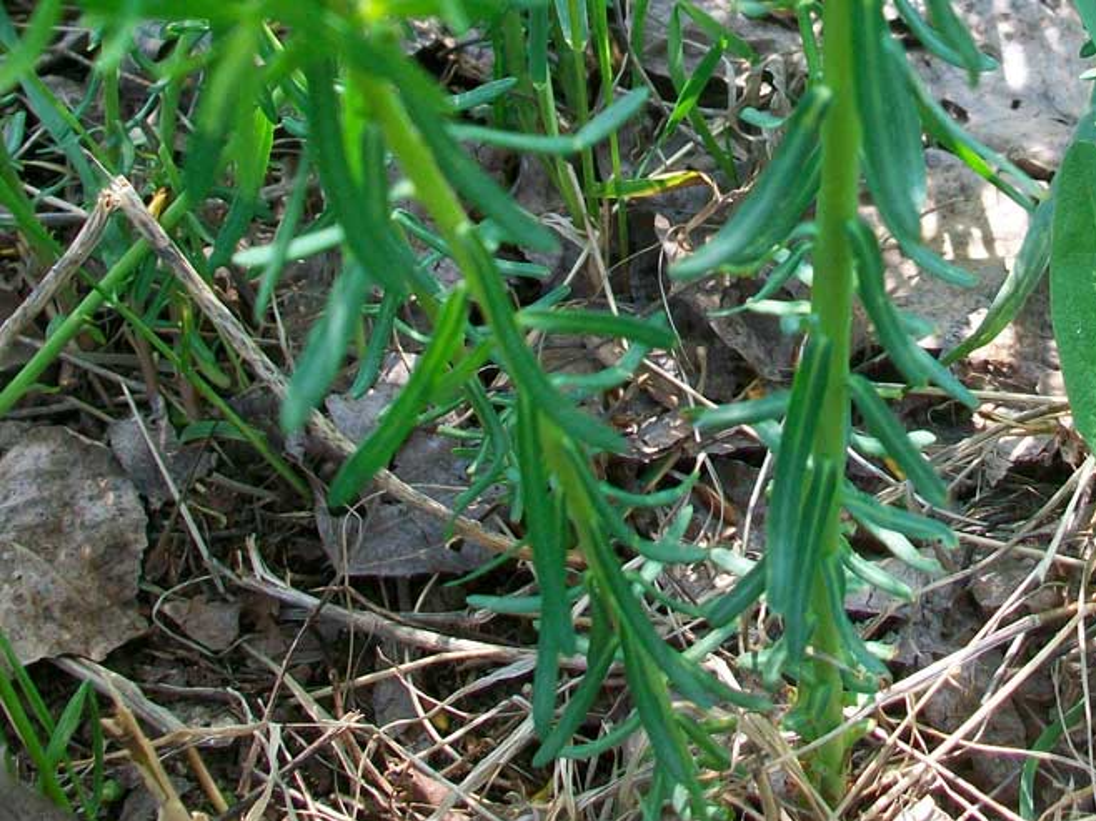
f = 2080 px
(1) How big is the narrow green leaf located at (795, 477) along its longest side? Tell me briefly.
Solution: Approximately 1.9 inches.
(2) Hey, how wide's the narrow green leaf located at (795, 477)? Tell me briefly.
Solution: Maybe 0.2 inches.
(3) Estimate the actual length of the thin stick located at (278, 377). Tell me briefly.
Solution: Maybe 4.5 inches.
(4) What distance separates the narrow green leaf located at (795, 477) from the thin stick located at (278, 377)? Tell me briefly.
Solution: 5.5 inches or so.
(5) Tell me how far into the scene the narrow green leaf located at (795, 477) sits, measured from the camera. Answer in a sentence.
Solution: The depth is 13.2 inches.
